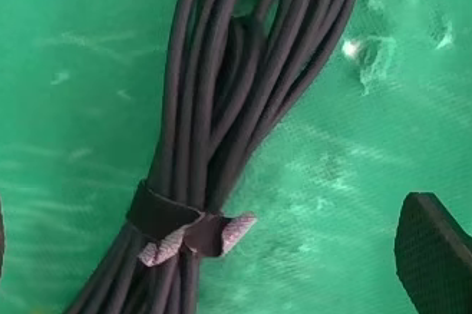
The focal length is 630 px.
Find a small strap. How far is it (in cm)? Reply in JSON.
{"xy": [167, 221], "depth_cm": 16.3}
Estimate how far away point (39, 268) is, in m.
0.194
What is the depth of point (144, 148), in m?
0.187
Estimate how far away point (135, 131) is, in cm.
18.6
